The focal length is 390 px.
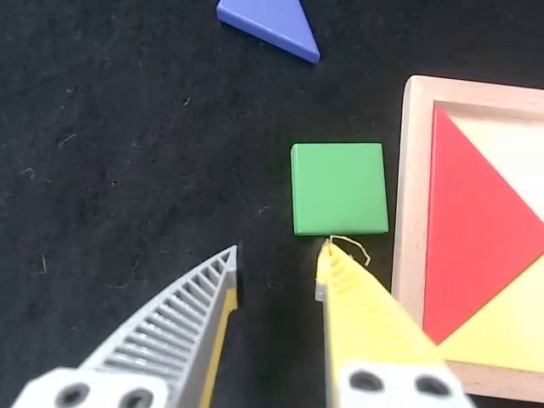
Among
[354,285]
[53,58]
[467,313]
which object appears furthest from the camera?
[53,58]

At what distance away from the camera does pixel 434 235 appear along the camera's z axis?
0.14 m

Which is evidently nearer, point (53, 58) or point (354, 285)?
point (354, 285)

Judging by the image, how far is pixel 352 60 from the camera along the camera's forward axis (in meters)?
0.16

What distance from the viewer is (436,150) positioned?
0.489 feet

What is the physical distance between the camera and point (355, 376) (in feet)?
0.24

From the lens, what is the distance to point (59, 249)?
147mm

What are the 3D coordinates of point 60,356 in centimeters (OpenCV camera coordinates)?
(-7.3, 5.7, 14.0)

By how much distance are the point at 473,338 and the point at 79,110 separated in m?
0.17

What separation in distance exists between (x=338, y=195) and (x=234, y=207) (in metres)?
0.04

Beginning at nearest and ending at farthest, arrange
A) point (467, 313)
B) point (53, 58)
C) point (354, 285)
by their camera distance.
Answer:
point (354, 285), point (467, 313), point (53, 58)

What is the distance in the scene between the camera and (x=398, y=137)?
0.16 metres

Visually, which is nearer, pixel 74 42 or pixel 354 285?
pixel 354 285

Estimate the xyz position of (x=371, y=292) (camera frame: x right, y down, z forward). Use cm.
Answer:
(2.9, 2.5, 10.2)

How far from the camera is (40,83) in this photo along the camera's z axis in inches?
6.25

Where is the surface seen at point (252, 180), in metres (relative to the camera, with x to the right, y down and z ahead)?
(-0.004, -0.007, 0.154)

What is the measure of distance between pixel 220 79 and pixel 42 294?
0.11 meters

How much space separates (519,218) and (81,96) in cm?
17.8

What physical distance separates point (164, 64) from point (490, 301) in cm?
15.6

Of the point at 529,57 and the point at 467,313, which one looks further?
the point at 529,57

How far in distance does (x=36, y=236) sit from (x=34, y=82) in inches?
2.51

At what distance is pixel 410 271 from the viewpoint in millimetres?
141

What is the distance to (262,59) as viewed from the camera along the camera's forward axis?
0.16 meters
